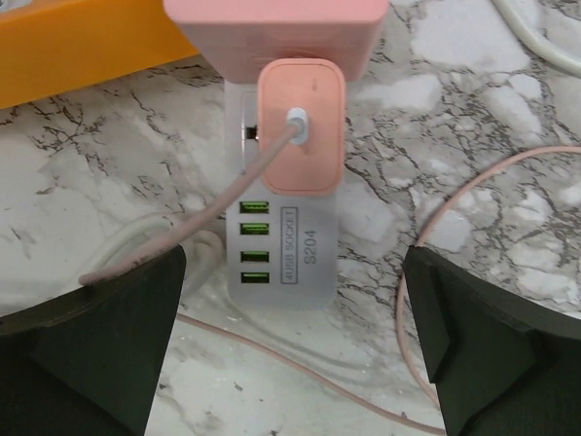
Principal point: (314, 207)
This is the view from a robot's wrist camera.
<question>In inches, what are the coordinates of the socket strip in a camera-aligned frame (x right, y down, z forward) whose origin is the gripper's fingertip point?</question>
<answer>(-0.3, -0.2, 0.7)</answer>
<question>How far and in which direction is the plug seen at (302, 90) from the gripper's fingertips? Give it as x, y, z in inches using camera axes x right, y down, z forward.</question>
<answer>(0.1, -2.2, -1.2)</answer>
